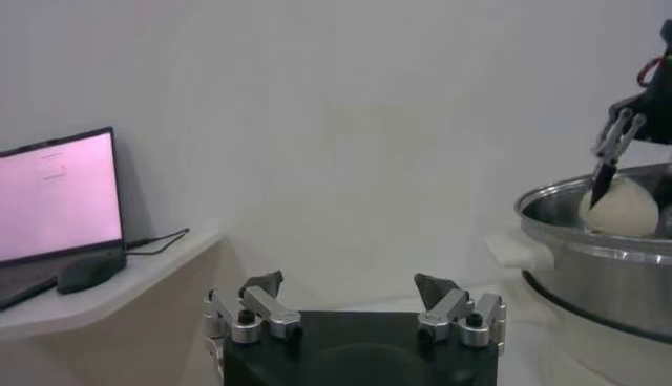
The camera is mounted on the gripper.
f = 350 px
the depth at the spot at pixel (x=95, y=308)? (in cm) 39.0 centimetres
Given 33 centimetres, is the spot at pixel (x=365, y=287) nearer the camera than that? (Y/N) N
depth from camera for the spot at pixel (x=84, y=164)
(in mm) 686 millimetres
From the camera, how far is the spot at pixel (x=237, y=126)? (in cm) 68.0 centimetres
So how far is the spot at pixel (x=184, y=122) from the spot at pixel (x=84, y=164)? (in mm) 217 millimetres
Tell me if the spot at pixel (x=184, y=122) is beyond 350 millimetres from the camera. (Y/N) Y
